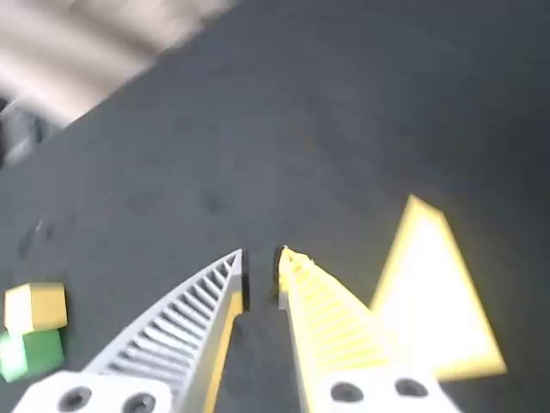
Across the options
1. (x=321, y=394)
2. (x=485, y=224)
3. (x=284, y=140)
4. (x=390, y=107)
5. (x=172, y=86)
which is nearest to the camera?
(x=321, y=394)

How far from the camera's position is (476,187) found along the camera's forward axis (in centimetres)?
17.9

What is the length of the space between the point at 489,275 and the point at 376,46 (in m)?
0.126

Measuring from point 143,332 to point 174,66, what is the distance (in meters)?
0.224

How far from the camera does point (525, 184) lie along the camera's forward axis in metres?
0.171

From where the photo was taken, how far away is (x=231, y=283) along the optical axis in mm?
112

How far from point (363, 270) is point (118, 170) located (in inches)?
7.52

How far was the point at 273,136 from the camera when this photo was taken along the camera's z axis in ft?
0.761

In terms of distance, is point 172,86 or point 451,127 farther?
point 172,86

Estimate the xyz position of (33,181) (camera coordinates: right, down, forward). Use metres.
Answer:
(-0.198, -0.017, 0.335)

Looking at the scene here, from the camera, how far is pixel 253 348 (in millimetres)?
221

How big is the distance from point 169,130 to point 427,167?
0.552 feet

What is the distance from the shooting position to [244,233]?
9.20 inches

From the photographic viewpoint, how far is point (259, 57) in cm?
24.1

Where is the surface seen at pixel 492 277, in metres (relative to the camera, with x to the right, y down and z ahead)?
(0.100, 0.033, 0.172)

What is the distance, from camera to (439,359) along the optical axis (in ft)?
0.585

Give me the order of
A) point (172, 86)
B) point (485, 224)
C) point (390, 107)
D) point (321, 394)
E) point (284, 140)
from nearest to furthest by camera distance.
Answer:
point (321, 394) → point (485, 224) → point (390, 107) → point (284, 140) → point (172, 86)

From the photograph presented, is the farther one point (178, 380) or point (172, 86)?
point (172, 86)

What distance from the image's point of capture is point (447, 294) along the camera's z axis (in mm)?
180

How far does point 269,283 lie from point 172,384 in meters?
0.147

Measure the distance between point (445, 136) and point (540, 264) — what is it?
0.069m

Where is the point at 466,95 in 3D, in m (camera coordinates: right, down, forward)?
(0.095, -0.050, 0.185)

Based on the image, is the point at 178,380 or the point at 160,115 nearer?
the point at 178,380
